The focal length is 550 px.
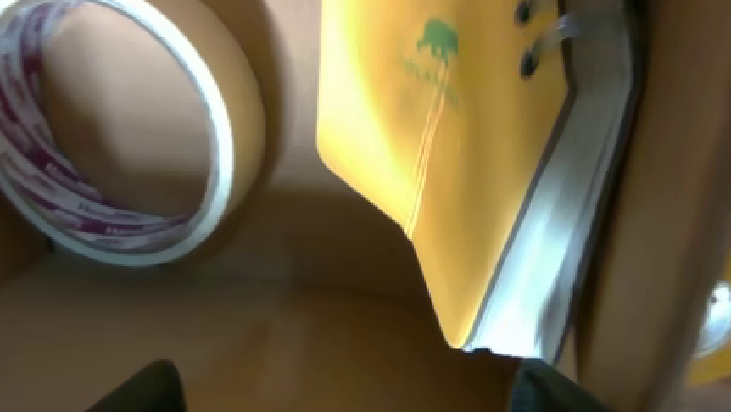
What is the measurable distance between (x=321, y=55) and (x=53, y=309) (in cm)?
12.5

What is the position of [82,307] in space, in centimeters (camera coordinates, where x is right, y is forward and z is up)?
(-9.7, 18.4, -3.5)

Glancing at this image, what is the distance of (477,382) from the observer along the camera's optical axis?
0.165 metres

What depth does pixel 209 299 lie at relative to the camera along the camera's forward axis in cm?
19.0

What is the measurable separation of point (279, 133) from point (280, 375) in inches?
2.92

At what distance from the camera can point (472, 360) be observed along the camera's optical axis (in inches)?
6.78

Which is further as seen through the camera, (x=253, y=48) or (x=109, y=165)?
(x=109, y=165)

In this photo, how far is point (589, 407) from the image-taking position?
0.075 m

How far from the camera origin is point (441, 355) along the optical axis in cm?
17.3

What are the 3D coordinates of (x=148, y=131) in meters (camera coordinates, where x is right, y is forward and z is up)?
(-0.074, 0.183, 0.025)

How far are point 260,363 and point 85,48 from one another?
0.116 m

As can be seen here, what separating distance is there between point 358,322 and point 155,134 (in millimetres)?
93

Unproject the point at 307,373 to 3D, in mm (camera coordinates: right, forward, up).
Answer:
(-17, 161, -49)

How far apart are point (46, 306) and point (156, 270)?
3.8 centimetres

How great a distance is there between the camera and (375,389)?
15.8 cm

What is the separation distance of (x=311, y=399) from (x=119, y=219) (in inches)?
3.75

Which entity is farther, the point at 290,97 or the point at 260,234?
the point at 260,234

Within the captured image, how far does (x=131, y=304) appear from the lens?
186 millimetres

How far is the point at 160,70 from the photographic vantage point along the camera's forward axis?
173 millimetres

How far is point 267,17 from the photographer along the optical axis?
159 mm

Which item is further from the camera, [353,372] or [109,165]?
[109,165]
